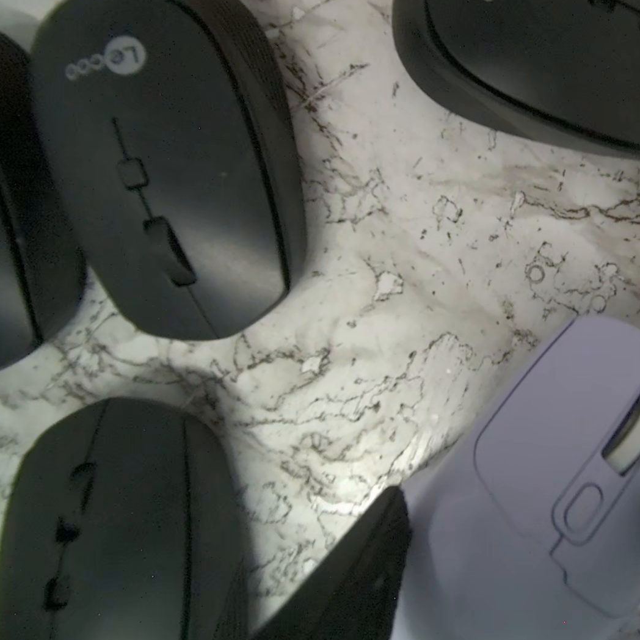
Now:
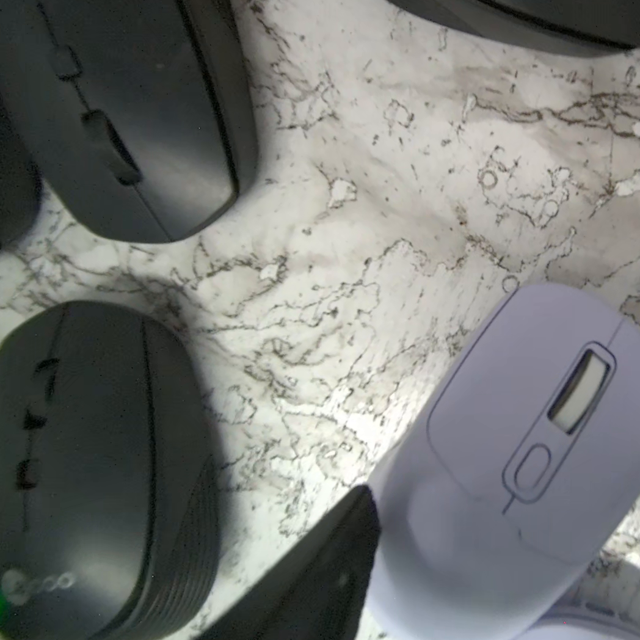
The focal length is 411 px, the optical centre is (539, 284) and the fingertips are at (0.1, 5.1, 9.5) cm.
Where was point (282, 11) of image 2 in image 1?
[336, 111]
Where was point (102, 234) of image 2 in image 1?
[148, 331]
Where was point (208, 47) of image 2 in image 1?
[269, 153]
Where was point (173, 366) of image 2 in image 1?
[209, 464]
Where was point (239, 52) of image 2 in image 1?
[293, 149]
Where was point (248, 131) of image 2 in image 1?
[299, 226]
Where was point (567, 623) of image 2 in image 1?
out of view
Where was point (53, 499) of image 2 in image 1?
[81, 614]
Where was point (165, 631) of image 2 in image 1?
out of view
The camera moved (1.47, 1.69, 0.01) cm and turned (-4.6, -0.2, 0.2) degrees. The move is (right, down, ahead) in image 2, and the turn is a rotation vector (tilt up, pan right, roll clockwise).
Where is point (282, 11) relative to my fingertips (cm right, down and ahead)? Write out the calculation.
Match in image 1: (336, 111)
Lens distortion: small, but non-square pixels can throw off triangulation
Estimated depth: about 12.6 cm
Right of the camera: about -7.9 cm
Down from the camera: about -7.8 cm
Offset = (right, down, depth) - fingertips = (-7.9, -7.8, 12.6) - (0.1, 5.1, 9.5) = (-8.0, -12.9, 3.1) cm
Would the fingertips close on that exact spot? no
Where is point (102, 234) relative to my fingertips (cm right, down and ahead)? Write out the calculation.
Match in image 1: (148, 331)
Lens distortion: small, but non-square pixels can throw off triangulation
Estimated depth: about 11.8 cm
Right of the camera = (x - centre x) * depth / focal length = (102 - 539) * 11.8 / 411 = -12.5 cm
Down from the camera = (y - centre y) * depth / focal length = (234 - 284) * 11.8 / 411 = -1.4 cm
Offset = (right, down, depth) - fingertips = (-12.5, -1.4, 11.8) - (0.1, 5.1, 9.5) = (-12.6, -6.5, 2.3) cm
Would the fingertips close on that exact spot? no
